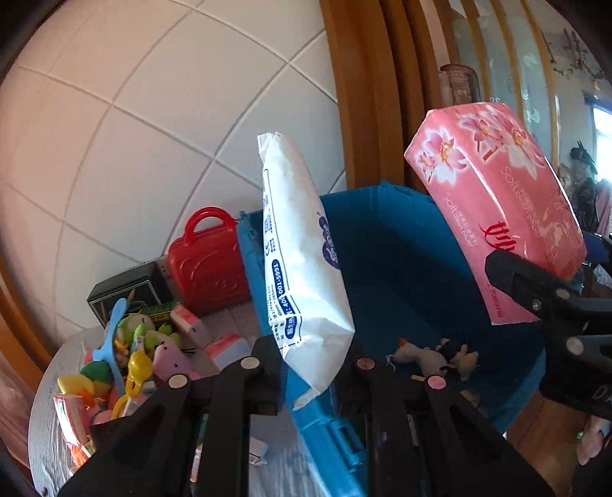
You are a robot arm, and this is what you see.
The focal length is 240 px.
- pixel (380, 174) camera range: 77.6 cm
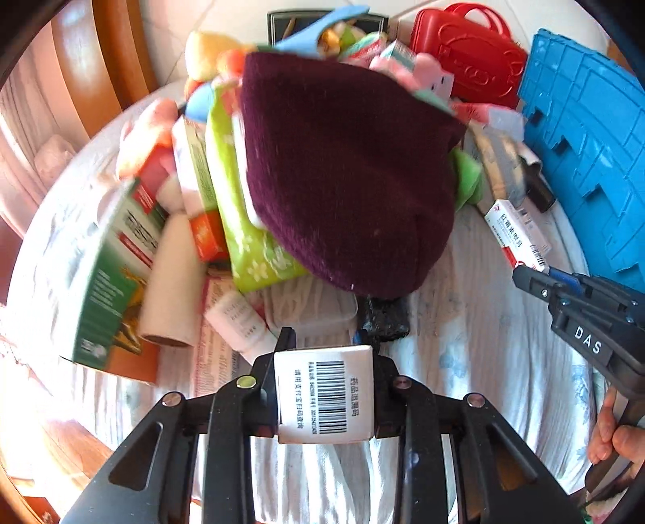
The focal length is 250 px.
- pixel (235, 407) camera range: 6.4 cm
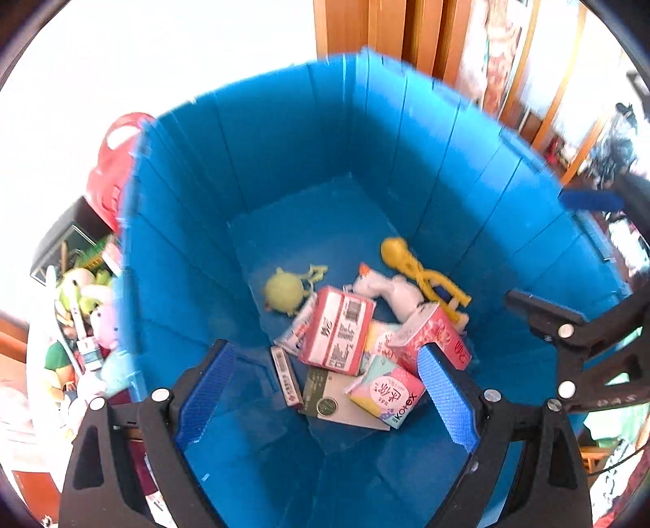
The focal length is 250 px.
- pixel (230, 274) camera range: 37.1 cm
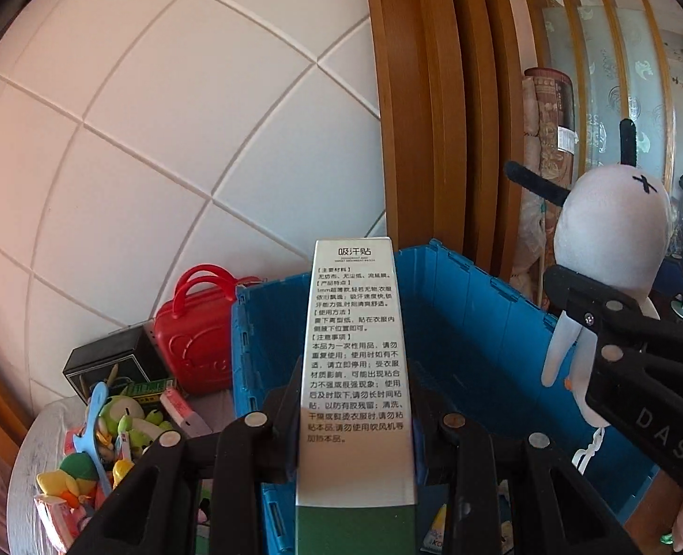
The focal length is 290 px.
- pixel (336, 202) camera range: 73.9 cm
